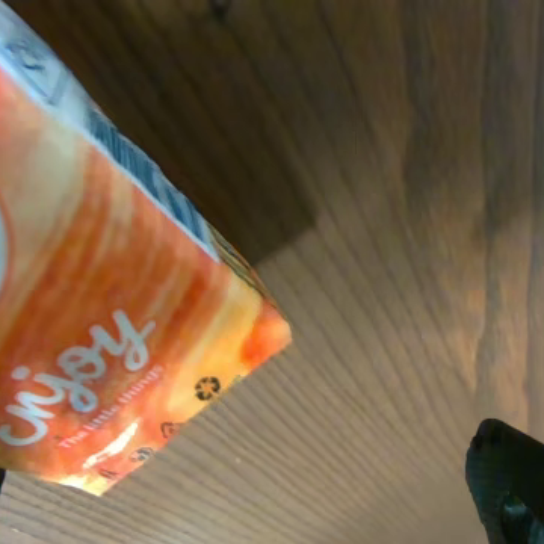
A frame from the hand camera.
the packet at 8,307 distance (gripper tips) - 5 cm
